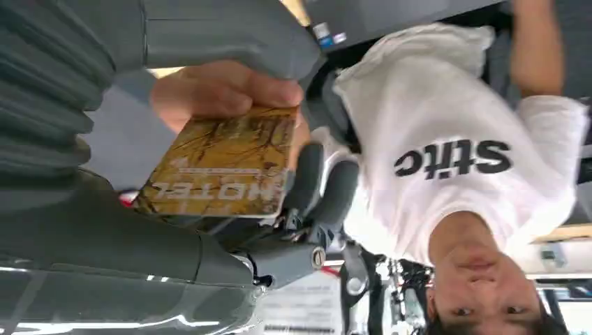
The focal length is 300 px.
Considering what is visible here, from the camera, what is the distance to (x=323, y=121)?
0.968 m

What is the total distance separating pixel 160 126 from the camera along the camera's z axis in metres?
2.241

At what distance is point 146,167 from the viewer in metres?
2.903

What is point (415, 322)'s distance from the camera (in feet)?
12.890

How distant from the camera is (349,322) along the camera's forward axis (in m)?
1.634

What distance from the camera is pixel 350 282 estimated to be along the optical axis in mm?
1665

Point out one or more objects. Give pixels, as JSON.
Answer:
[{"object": "card", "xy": [224, 164]}]

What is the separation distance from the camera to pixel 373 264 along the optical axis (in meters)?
1.831

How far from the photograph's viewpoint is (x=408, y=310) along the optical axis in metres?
3.983
